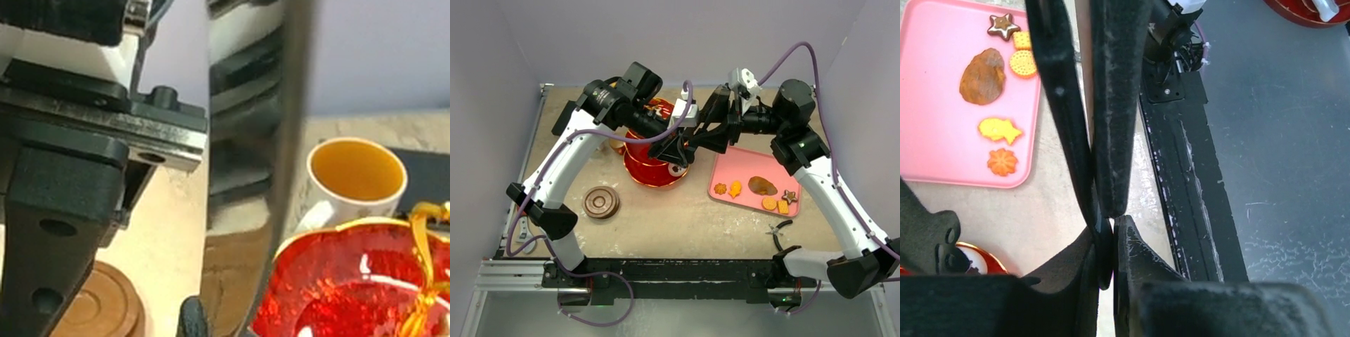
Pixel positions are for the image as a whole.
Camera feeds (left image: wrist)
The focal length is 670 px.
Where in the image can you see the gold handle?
[441, 261]

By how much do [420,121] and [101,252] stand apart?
44.7 centimetres

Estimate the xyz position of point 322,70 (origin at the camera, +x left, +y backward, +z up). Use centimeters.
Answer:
(-11.5, -88.8, 11.8)

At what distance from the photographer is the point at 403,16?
0.863 m

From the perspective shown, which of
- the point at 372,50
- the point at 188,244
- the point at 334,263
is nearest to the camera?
the point at 334,263

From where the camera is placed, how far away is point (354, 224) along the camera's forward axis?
406mm

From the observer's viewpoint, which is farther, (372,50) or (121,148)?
(372,50)

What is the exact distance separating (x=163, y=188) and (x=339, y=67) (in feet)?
0.927

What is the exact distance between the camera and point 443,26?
2.903ft

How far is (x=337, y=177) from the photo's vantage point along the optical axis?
0.681 meters

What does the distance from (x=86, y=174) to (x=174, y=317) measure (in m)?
0.522

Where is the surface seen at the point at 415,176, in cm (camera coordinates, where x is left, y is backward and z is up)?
(-20.2, -78.5, -1.2)

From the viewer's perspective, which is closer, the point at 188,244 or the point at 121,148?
the point at 121,148

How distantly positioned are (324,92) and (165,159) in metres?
0.784

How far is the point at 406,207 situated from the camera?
2.441ft

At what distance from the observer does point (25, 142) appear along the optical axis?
130 mm

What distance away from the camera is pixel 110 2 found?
8.5cm

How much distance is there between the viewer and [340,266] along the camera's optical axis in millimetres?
394
